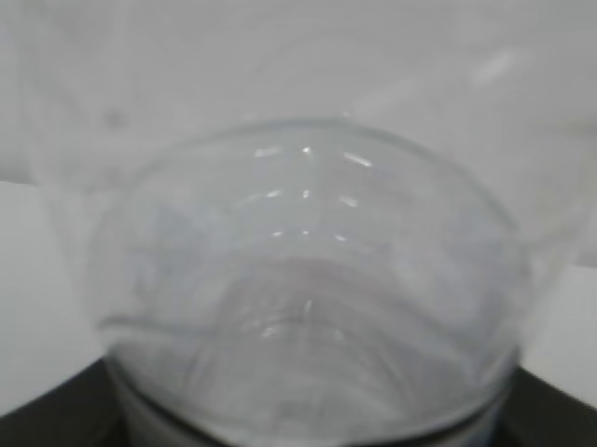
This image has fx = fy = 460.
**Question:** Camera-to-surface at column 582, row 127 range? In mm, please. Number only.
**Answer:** 262

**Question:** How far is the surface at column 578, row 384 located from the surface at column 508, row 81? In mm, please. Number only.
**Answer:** 156

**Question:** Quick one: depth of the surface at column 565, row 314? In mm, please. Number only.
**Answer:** 232

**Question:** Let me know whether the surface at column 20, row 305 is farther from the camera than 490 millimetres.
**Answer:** Nope

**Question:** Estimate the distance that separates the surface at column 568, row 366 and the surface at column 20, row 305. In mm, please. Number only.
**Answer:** 251

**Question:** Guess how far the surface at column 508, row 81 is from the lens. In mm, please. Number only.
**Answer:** 254

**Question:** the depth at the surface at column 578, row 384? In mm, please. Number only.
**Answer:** 195

